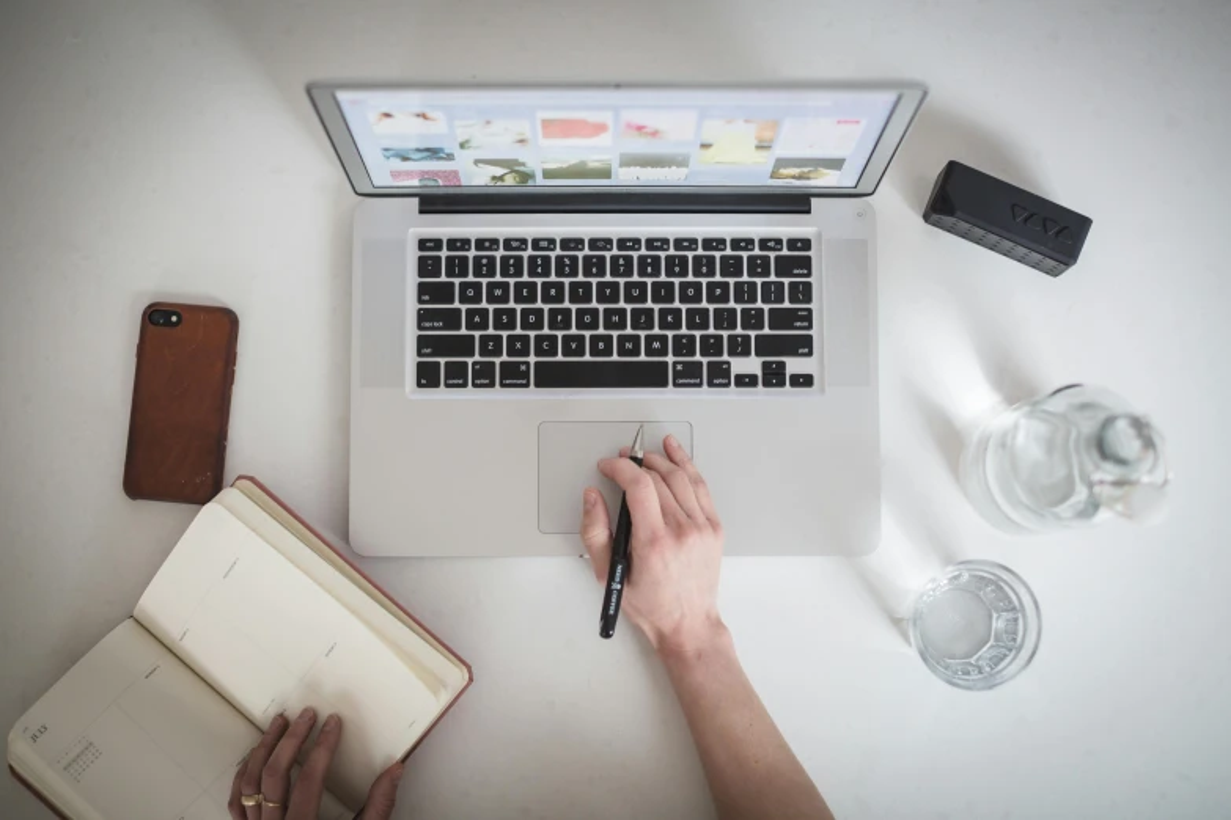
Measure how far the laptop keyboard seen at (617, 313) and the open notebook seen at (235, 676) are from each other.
About 351 mm.
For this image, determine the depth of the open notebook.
About 635 mm.
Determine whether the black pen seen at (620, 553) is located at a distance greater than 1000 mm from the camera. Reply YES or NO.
NO.
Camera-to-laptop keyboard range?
About 655 mm.
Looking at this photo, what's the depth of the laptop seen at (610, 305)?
About 656 mm.
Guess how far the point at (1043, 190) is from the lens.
About 689 mm.
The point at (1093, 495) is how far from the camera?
About 622 mm.
